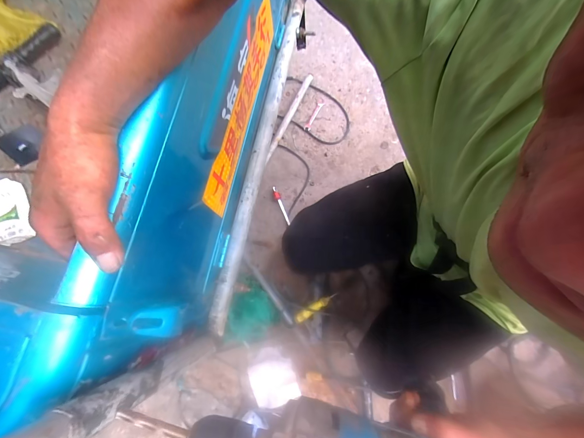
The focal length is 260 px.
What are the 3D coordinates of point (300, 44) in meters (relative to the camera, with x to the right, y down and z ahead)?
(0.029, -0.567, 0.838)

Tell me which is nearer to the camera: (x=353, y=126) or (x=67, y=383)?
(x=67, y=383)

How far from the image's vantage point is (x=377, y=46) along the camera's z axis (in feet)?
0.712

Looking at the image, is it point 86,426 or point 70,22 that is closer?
point 86,426

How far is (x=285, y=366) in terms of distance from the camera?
0.769 m

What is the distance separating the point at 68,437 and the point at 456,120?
1.199ft

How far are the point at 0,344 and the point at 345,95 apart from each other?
3.524ft

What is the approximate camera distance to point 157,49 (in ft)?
0.696

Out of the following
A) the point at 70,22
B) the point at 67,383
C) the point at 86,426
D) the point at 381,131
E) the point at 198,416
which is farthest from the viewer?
the point at 381,131

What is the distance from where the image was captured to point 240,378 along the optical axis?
2.576 feet

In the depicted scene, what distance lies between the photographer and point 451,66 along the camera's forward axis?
18.4 centimetres

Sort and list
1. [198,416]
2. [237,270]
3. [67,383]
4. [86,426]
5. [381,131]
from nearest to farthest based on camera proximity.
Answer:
[86,426], [67,383], [237,270], [198,416], [381,131]

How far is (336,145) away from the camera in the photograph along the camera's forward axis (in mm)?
952

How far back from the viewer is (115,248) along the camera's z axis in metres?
0.199

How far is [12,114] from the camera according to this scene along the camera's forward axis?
1.855 ft

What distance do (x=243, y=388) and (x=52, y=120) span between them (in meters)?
0.829

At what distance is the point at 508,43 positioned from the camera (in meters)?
0.155

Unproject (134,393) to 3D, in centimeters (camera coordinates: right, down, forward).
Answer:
(-14.4, 16.1, 23.7)

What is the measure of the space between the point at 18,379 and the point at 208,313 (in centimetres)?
27.0

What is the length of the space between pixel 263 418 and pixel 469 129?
86.4 centimetres

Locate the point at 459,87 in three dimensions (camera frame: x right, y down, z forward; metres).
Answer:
(0.123, -0.097, 0.189)

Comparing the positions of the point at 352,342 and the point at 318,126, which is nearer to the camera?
the point at 352,342

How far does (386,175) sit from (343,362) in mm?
552
